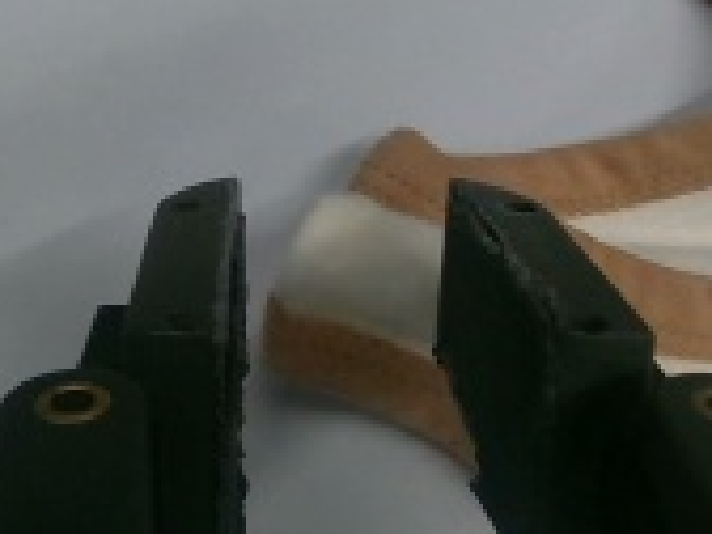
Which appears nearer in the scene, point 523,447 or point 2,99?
point 523,447

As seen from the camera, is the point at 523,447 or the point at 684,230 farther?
the point at 684,230

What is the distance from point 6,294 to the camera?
124 mm

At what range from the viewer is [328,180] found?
14.2 centimetres

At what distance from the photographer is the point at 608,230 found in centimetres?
14.1

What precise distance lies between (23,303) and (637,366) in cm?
8.4

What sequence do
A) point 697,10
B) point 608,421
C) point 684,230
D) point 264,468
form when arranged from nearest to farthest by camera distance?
1. point 608,421
2. point 264,468
3. point 684,230
4. point 697,10

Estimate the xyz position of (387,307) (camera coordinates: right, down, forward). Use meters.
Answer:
(0.004, 0.005, 0.116)

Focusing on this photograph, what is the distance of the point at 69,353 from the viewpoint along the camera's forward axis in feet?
0.403

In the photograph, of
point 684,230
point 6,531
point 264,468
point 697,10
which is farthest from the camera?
point 697,10

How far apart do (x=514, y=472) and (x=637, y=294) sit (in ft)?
0.176

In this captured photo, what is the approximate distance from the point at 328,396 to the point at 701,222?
0.220 feet

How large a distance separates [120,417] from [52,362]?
61 millimetres

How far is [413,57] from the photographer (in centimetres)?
15.6

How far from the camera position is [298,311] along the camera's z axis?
4.39 inches

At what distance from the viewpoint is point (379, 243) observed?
0.401ft

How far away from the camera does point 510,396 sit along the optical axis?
8.3 centimetres

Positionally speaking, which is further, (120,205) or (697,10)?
(697,10)

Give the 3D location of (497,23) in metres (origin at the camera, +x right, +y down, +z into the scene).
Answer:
(0.025, -0.043, 0.163)

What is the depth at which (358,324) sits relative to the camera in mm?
112

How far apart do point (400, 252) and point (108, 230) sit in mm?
43

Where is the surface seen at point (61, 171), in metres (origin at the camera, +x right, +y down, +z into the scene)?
(-0.044, -0.014, 0.133)

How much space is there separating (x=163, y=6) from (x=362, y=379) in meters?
0.074
